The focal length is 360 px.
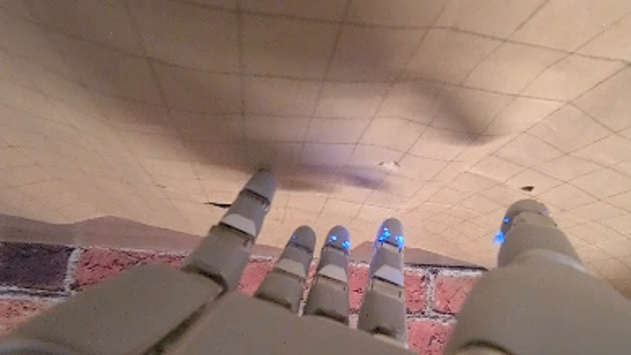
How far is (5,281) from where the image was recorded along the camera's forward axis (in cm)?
50.1

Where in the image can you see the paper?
[518,57]

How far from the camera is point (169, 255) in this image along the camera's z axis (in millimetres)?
521

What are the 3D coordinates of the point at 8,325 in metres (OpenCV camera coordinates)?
(-0.376, 0.174, 0.482)

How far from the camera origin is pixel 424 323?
0.502m

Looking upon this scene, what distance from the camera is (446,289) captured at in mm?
522

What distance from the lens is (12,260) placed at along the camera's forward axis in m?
0.510

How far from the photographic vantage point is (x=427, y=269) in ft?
1.734

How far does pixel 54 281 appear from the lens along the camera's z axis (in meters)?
0.504

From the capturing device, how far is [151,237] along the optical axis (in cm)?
44.1
